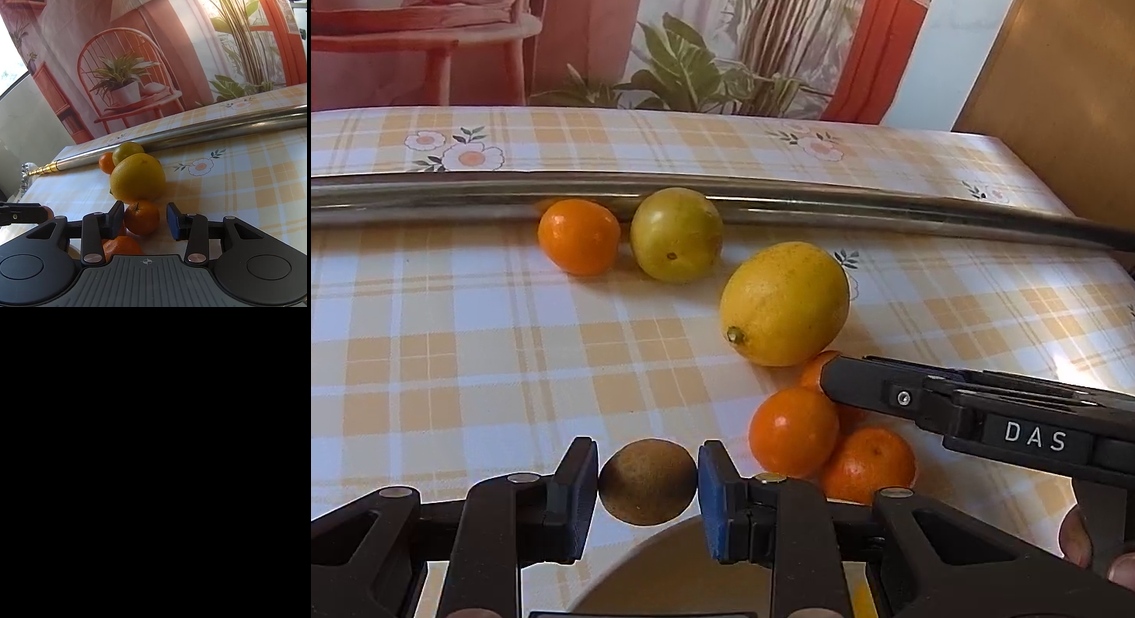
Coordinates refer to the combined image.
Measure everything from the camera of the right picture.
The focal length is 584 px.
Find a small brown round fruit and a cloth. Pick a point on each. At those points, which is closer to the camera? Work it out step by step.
Small brown round fruit: pixel (648, 481), depth: about 13.2 cm
Cloth: pixel (344, 348), depth: about 22.9 cm
Compare the depths: 13.2 < 22.9
Closer to the camera: small brown round fruit
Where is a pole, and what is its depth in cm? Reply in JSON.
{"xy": [500, 193], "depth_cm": 28.3}
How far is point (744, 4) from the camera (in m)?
0.633
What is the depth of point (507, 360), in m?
0.244
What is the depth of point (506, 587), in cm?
6.8
